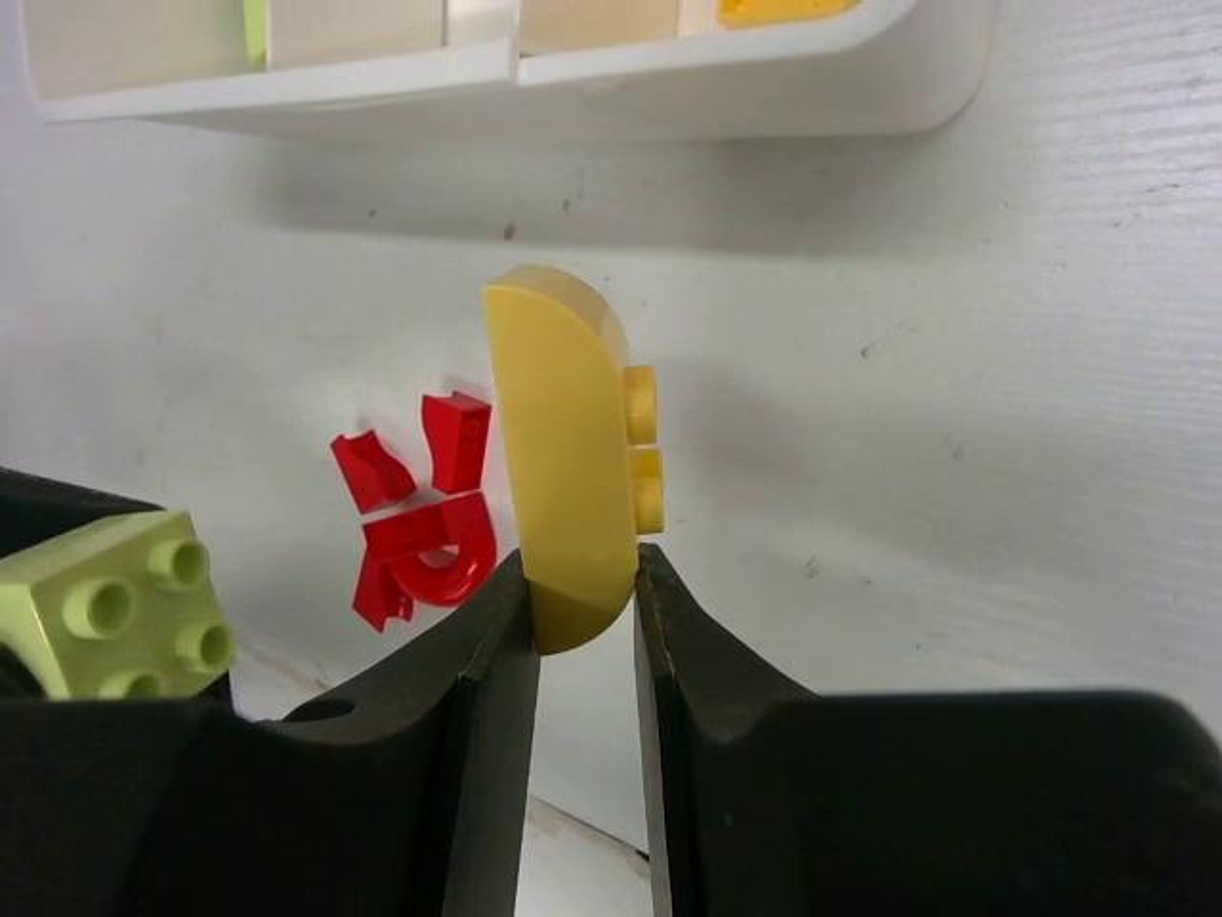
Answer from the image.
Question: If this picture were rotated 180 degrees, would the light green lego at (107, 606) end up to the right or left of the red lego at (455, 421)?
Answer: Right.

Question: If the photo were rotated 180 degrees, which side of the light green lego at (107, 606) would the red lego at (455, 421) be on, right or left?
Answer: Left.

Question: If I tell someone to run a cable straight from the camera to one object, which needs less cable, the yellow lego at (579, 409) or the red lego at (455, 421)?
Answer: The yellow lego.

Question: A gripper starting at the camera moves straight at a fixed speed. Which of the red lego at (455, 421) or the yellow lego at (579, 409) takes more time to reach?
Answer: The red lego.

